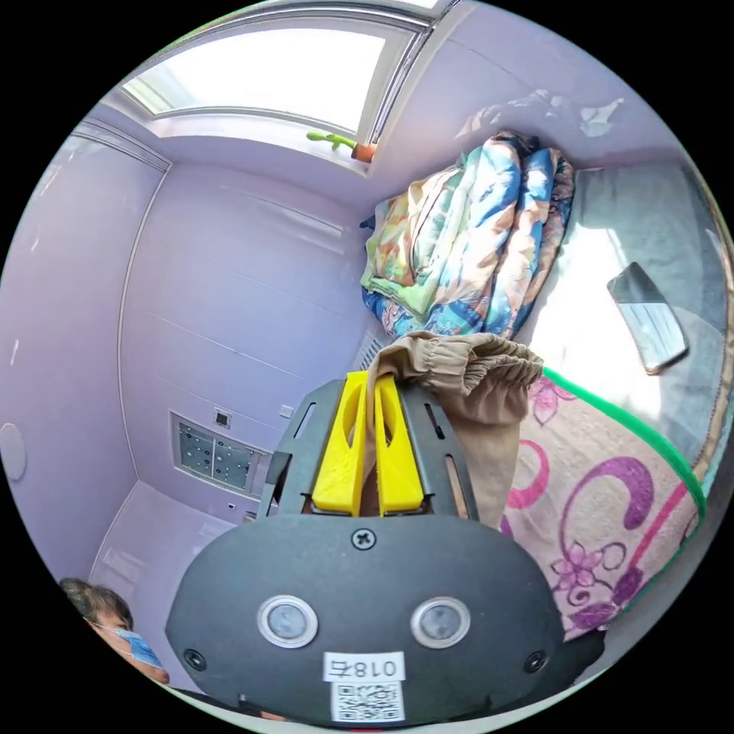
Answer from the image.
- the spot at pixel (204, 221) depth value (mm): 959
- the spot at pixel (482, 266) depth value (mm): 302
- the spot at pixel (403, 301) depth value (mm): 567
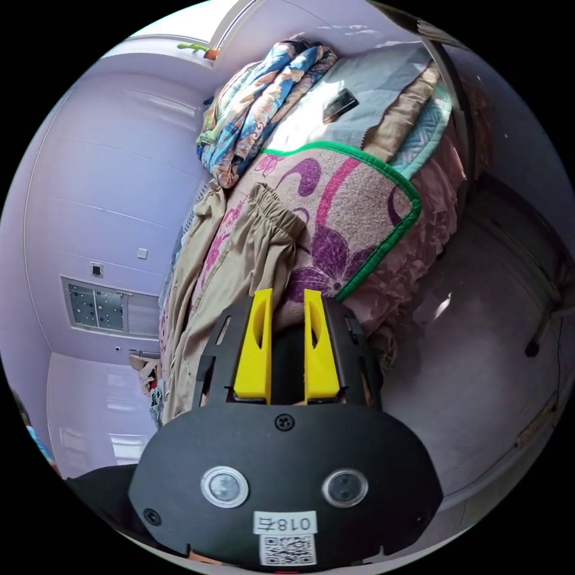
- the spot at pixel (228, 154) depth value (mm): 350
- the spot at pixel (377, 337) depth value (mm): 505
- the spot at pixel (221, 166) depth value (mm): 367
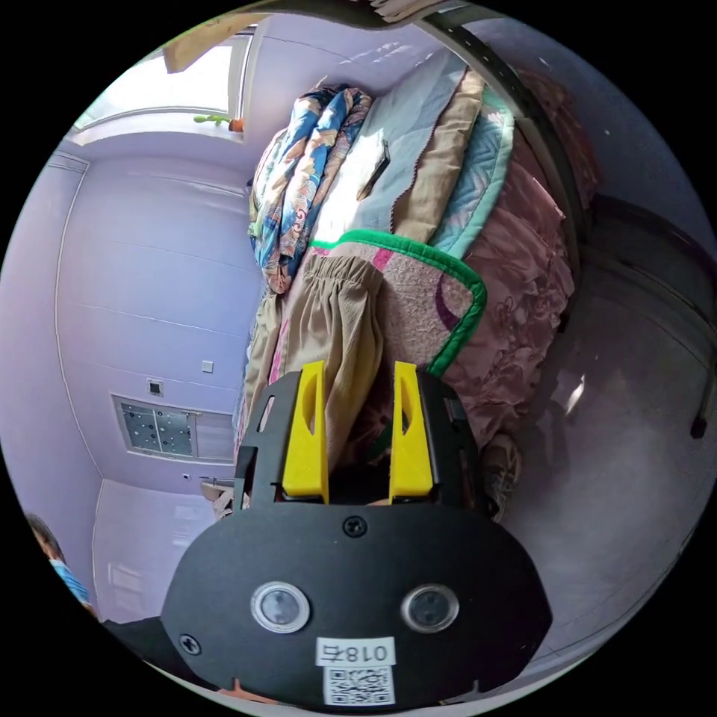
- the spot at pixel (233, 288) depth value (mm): 1281
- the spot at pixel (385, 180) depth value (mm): 189
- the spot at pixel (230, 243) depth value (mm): 1134
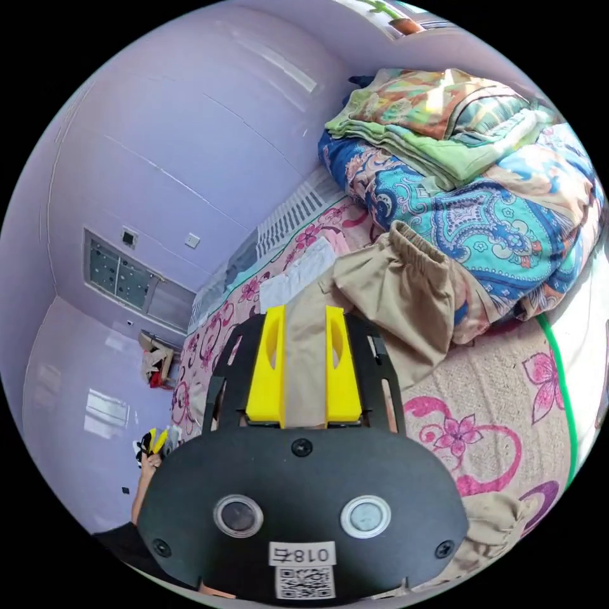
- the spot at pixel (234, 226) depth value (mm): 1027
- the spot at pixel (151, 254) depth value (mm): 1019
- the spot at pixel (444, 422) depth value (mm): 159
